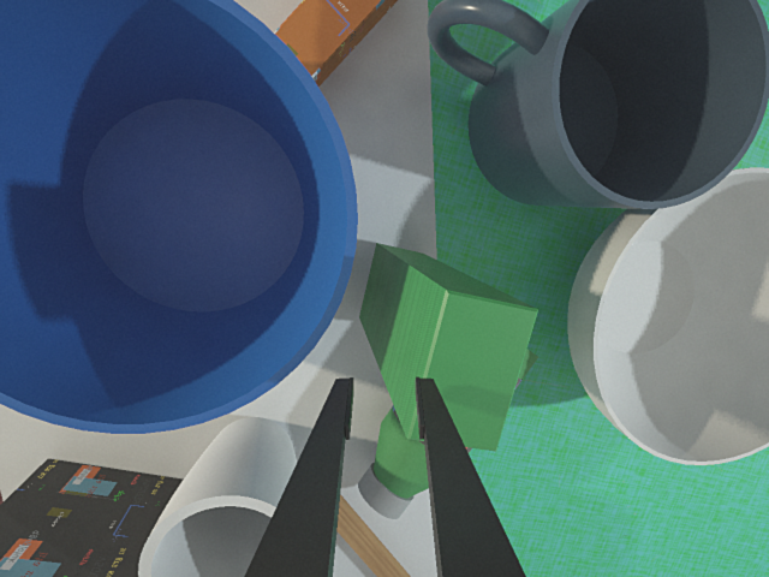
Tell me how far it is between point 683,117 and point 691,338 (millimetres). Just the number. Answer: 148
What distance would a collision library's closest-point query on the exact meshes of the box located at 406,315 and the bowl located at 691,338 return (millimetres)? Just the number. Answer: 70
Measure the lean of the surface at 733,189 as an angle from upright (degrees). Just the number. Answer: 23
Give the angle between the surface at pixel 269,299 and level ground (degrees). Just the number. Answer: 77
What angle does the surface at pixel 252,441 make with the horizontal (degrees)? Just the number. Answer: 82
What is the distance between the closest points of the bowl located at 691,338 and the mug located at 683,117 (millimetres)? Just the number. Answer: 5
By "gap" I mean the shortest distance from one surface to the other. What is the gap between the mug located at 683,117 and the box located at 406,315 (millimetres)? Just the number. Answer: 55
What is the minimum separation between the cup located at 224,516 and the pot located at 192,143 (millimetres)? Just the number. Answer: 37
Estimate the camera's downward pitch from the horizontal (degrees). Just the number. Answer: 76
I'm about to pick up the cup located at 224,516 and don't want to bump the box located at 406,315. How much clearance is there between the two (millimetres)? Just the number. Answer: 70
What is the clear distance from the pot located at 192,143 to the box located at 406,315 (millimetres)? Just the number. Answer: 21
